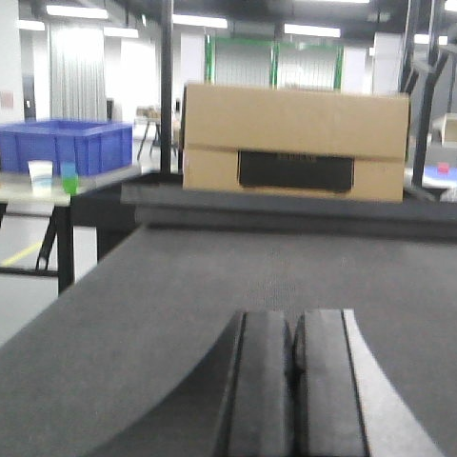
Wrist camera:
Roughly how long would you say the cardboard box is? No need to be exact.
Probably 18 inches.
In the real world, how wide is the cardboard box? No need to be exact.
I'd estimate 8 inches.
